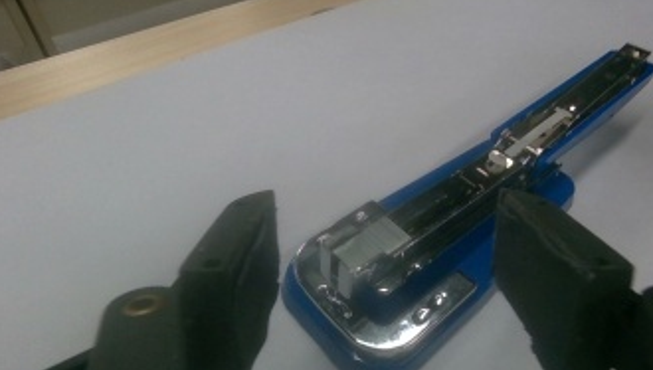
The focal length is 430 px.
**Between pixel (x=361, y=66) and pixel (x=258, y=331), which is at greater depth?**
Pixel (x=361, y=66)

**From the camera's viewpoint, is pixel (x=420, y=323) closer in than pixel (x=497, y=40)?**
Yes

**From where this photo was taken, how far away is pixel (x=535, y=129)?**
About 7.1 in

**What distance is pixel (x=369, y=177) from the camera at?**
About 8.1 in

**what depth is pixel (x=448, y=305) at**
About 5.5 in

